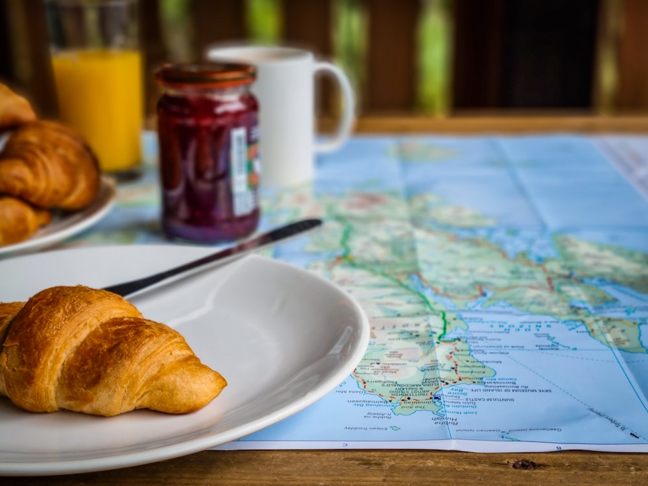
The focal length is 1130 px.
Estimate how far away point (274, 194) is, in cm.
82.7
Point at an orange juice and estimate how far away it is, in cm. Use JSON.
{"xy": [102, 102], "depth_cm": 84.0}
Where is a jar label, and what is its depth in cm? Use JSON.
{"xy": [243, 171], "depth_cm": 71.0}
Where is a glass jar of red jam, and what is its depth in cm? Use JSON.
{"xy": [208, 151], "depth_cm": 69.8}
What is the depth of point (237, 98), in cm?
70.3
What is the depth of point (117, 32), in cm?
85.8
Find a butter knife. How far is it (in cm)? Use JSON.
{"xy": [218, 256], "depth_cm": 65.1}
